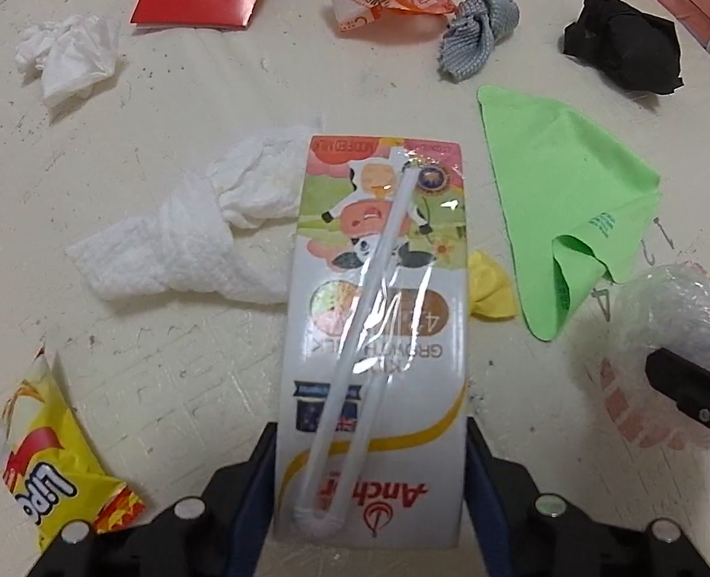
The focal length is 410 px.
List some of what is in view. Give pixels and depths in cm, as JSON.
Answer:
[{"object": "milk carton", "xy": [377, 337], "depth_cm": 10.2}]

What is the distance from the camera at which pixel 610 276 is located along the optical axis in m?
0.199

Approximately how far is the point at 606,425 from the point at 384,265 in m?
0.153

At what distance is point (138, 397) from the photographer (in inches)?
5.78

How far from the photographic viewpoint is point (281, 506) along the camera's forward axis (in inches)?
3.60

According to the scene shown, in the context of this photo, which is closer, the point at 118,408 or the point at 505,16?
the point at 118,408

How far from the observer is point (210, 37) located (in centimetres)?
22.1

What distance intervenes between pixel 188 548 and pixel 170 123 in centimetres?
20.6

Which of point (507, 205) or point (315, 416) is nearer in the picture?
point (315, 416)

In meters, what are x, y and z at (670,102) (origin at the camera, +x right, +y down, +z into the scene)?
(0.322, -0.206, 0.292)

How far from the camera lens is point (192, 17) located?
0.707ft

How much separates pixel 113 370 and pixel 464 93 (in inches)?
9.73

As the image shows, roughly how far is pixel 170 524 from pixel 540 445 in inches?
6.18

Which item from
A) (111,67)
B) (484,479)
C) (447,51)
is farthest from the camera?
(447,51)

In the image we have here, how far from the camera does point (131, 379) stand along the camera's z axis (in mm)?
149

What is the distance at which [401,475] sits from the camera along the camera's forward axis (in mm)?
92

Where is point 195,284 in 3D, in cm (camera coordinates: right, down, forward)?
(-6.3, -0.2, 15.3)

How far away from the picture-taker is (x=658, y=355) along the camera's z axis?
12.6 cm
